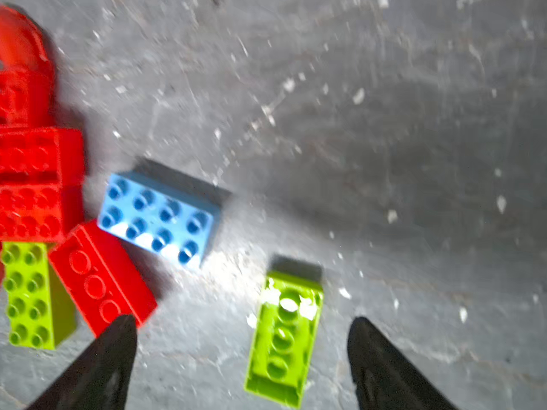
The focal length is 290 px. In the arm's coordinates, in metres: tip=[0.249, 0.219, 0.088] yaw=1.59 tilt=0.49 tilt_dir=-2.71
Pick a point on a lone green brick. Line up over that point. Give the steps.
Lone green brick: at (284, 337)
Going straight down, the gripper lands at: (266, 254)
Error right in the image: about 0.010 m
Error up in the image: about -0.041 m
Image right, in the arm's axes = (cos(yaw), sin(yaw)) = (cos(1.59), sin(1.59)) = (-0.019, 1.000)
Image up, in the arm's axes = (-sin(yaw), cos(yaw)) = (-1.000, -0.019)
Move = error right * image right + error up * image up = 0.010 * (-0.019, 1.000) + (-0.041) * (-1.000, -0.019) = (0.041, 0.011) m
New position = tip + move = (0.249, 0.219) + (0.041, 0.011) = (0.290, 0.230) m
Length of the move = sqrt(0.041^2 + 0.011^2) = 0.042 m
Already lined up (within 0.02 m)? 0.042 >= 0.02, so no
